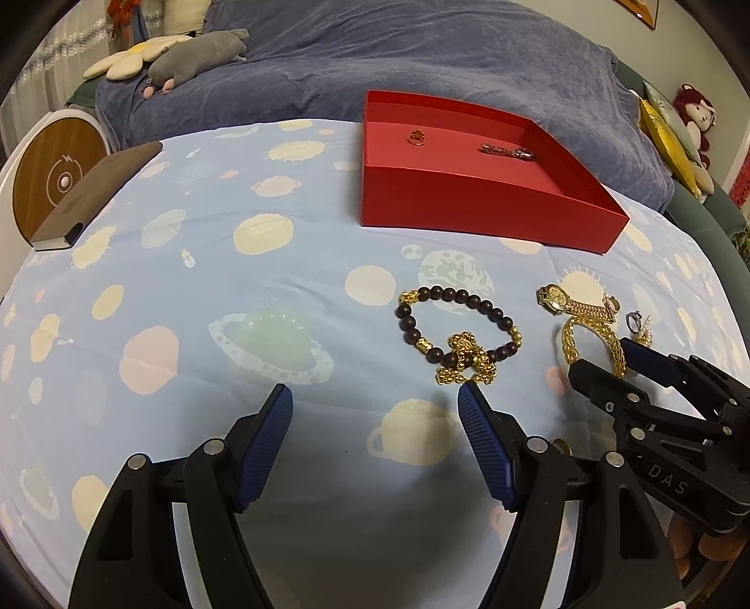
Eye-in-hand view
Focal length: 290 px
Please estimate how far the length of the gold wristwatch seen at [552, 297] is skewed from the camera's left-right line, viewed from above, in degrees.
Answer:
0°
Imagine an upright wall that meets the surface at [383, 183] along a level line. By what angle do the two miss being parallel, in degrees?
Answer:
1°
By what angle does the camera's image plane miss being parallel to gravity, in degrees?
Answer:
54°
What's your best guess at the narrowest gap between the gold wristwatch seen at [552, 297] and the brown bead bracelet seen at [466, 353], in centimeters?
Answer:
3.5 cm
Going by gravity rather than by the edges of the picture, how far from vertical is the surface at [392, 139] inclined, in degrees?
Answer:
89°
